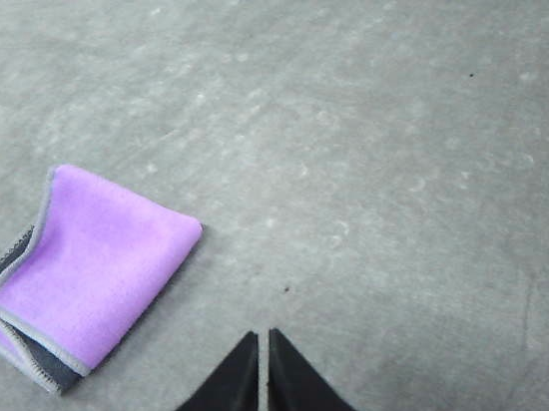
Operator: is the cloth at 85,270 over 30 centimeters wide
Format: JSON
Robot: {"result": false}
